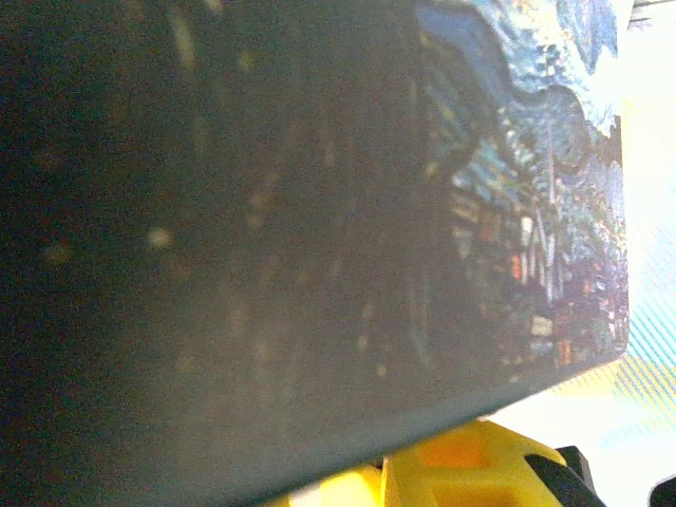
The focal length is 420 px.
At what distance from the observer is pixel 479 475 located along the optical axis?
58 millimetres

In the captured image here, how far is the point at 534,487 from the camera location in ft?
0.18

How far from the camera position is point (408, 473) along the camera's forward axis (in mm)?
58

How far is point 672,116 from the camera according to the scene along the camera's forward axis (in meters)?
0.55

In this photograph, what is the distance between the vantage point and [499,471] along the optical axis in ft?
0.19

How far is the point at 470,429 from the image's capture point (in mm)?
65

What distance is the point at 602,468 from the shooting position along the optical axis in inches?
21.88
